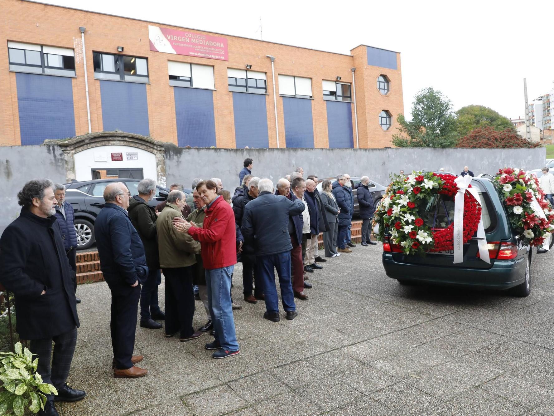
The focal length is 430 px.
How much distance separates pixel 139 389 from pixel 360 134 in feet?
104

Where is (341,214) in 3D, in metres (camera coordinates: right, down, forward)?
(1.52, 0.15, 10.26)

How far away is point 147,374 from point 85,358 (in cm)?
90

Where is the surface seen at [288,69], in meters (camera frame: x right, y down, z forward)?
(0.80, -9.71, 30.39)

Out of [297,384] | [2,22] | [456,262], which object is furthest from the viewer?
[2,22]

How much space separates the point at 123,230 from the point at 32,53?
886 inches

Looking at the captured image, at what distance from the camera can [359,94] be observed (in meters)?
33.5

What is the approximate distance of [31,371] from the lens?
2.52 m

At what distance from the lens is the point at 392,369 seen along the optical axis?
158 inches

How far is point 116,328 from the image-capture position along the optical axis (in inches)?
158

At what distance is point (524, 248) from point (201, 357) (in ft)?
14.8

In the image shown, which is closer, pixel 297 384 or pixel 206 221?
pixel 297 384

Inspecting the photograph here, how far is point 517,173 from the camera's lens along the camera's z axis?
267 inches

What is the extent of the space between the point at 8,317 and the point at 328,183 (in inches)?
252

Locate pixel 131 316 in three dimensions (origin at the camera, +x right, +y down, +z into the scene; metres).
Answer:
(-1.38, 1.03, 4.07)

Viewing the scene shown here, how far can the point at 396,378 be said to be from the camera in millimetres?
3829

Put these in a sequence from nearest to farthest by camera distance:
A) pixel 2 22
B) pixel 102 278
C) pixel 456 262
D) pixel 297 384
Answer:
pixel 297 384, pixel 456 262, pixel 102 278, pixel 2 22

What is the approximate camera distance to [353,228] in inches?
465

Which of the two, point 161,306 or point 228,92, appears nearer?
point 161,306

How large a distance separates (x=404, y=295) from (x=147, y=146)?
481 inches

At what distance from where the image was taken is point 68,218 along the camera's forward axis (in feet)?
20.7

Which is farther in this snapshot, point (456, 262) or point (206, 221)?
point (456, 262)

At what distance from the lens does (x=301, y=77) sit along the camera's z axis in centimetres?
3105
